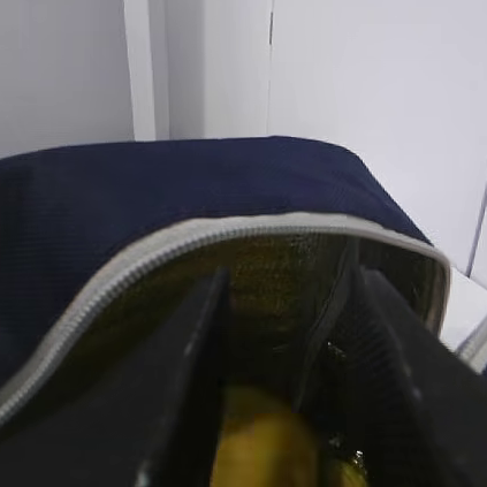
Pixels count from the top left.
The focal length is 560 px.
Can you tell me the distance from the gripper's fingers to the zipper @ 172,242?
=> 3.1cm
